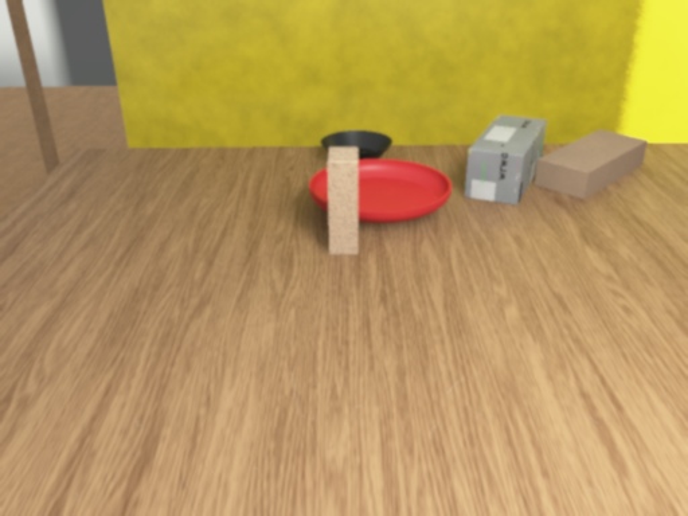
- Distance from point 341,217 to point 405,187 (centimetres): 16.1 cm
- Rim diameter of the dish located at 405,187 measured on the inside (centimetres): 14.0 cm
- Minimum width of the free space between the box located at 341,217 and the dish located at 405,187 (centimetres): 0.9 cm
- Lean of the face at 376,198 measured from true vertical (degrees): 90°
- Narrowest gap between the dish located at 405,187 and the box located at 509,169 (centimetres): 1.8 cm
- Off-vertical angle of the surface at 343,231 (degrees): 0°
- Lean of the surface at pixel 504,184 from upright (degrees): 0°
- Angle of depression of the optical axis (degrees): 28°
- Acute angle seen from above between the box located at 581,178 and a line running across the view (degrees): 45°
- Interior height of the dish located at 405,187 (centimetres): 1.6 cm
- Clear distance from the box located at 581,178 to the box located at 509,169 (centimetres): 0.5 cm
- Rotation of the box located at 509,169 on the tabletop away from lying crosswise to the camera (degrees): 65°
